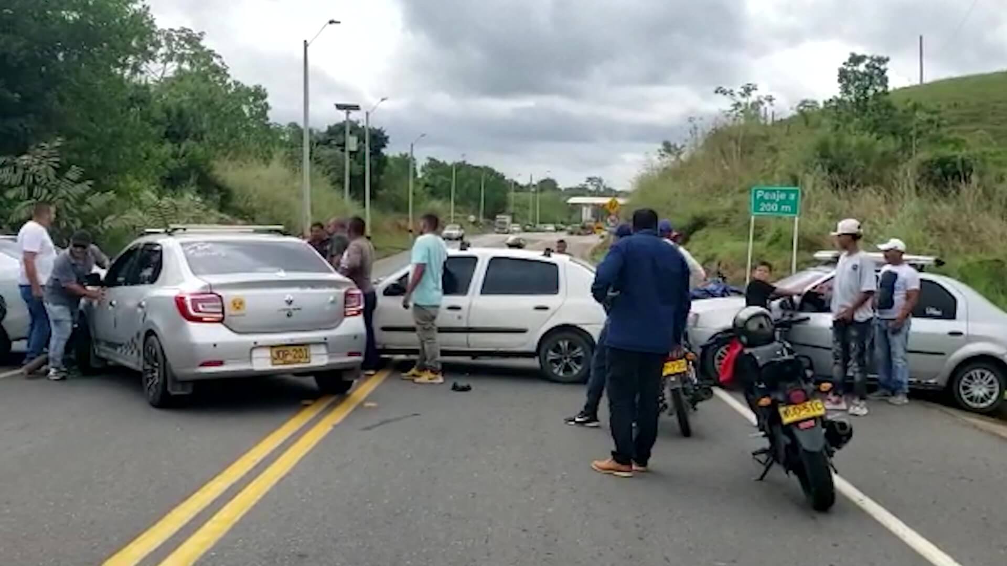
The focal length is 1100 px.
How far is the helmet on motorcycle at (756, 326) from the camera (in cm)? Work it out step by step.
Endpoints: (732, 327), (775, 327)
True size ≈ 28.2 cm
Apparent size = 775 - 732 = 43 px
Depth = focal length · true size / apparent size = 1100 · 28.2 / 43 = 721.4 cm
